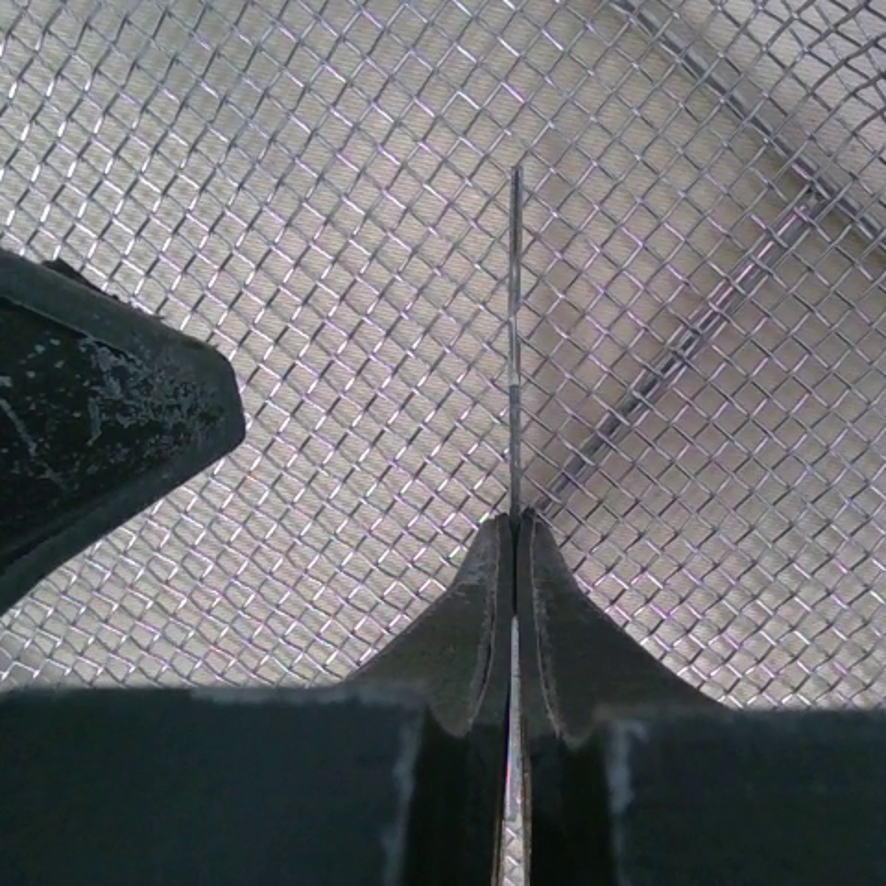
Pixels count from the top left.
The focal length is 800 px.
Point to the slim steel instrument.
=> x=515, y=333
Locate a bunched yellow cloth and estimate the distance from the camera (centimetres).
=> no bunched yellow cloth visible
